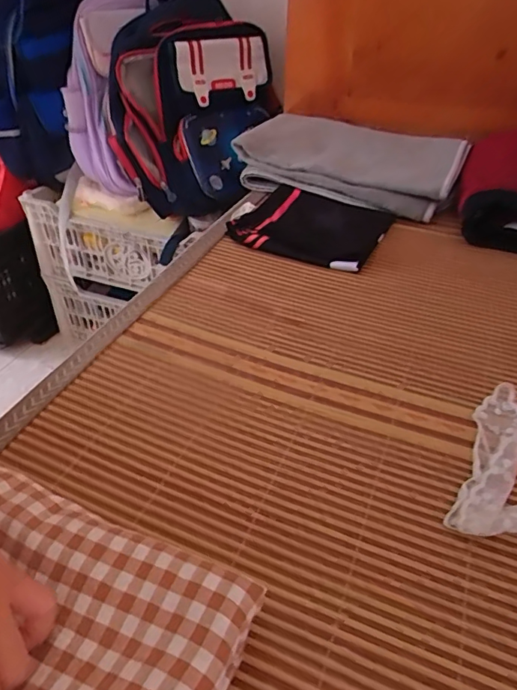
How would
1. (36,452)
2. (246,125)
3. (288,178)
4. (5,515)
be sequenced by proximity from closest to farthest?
(5,515), (36,452), (288,178), (246,125)

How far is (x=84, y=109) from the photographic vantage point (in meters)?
1.00

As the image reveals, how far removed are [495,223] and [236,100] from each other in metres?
0.61

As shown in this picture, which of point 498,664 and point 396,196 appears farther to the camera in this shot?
point 396,196

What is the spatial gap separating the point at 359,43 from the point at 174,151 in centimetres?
38.8

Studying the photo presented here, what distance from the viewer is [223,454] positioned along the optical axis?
41.0cm

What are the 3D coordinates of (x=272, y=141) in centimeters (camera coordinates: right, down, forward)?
(2.6, -37.9, 92.7)

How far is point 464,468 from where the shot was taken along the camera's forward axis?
39.7cm

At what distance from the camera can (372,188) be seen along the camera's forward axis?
742mm

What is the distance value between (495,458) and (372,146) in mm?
586

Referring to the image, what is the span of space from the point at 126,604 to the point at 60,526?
68 mm

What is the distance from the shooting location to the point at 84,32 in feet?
3.25

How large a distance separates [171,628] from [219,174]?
2.850 feet

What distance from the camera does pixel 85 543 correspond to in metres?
0.30

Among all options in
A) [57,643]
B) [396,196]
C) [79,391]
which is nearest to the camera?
[57,643]

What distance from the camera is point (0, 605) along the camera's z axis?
0.25m

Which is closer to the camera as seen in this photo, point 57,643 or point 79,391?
point 57,643

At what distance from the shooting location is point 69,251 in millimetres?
1120

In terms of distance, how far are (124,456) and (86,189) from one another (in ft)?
2.66

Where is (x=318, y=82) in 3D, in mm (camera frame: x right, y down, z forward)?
(118, -514, 974)

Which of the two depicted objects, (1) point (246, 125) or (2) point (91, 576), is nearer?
(2) point (91, 576)

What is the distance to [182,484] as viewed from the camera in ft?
1.27

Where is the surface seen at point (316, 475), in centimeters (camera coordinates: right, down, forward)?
(4.6, 10.4, 39.6)
